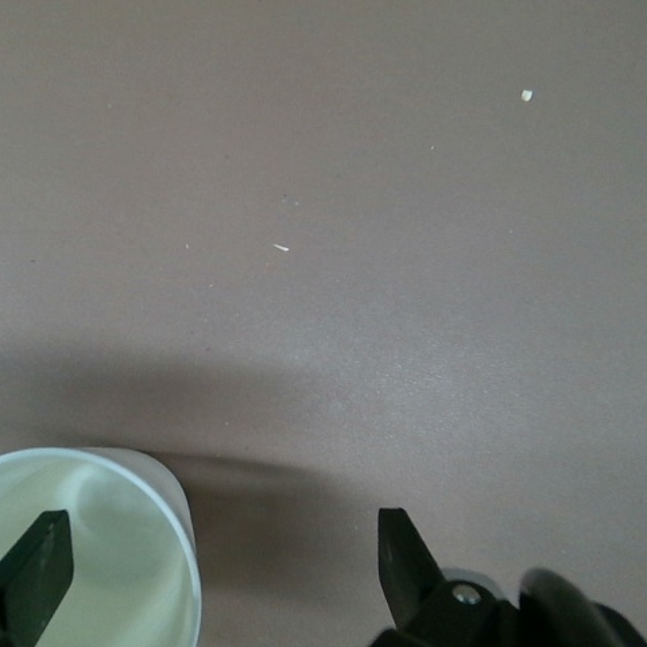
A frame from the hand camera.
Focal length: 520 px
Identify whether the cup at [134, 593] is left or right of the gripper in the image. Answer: Left, I think.
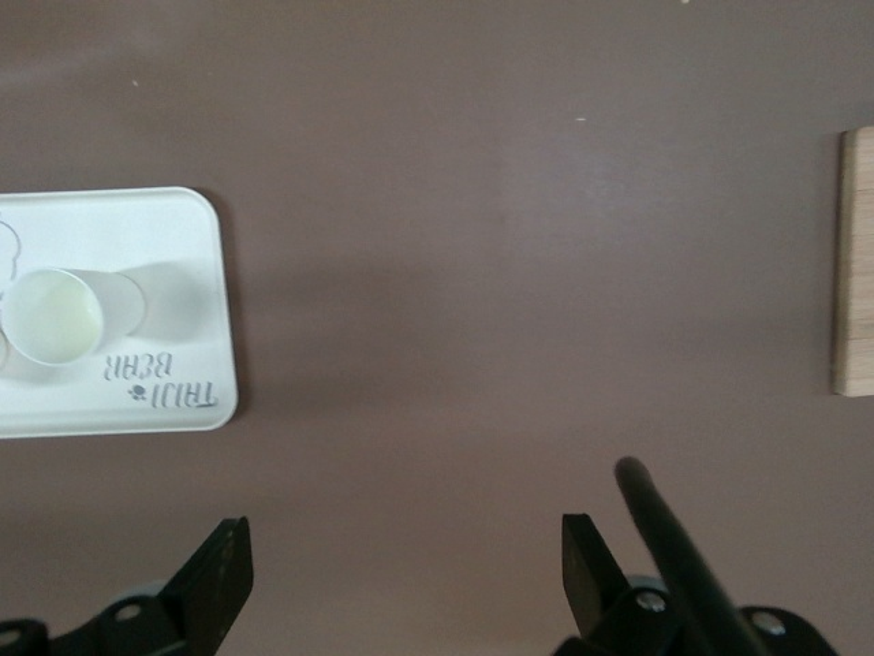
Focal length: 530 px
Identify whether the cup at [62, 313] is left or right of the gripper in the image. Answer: Left, I think.
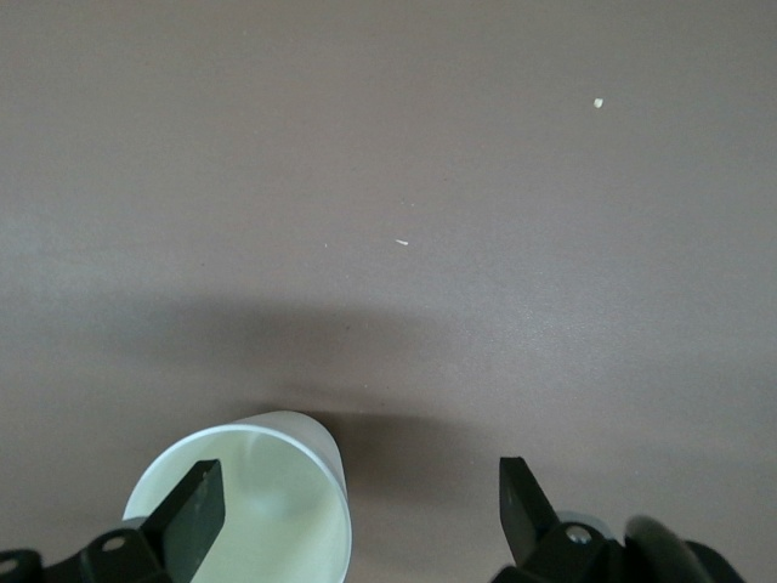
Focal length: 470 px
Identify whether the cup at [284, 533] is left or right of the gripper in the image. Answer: Left, I think.
